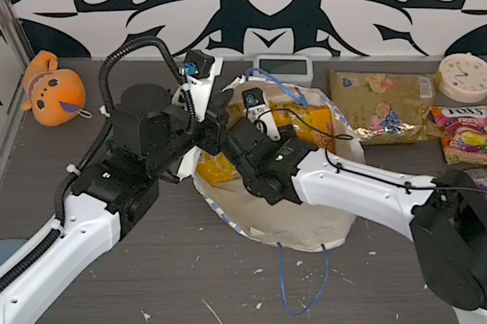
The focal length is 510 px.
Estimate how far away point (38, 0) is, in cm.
115.0
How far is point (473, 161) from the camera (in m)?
1.03
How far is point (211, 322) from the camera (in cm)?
85.0
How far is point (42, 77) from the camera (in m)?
1.08
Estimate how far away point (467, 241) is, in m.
0.55
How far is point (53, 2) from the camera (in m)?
1.15
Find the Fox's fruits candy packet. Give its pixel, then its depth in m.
(467, 135), 1.055 m
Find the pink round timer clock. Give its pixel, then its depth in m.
(465, 78), 1.167 m
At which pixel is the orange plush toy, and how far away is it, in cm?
(63, 95), 105.0 cm
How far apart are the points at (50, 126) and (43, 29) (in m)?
0.27
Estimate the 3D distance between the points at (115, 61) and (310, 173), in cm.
28.1
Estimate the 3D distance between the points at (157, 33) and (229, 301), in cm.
65.7
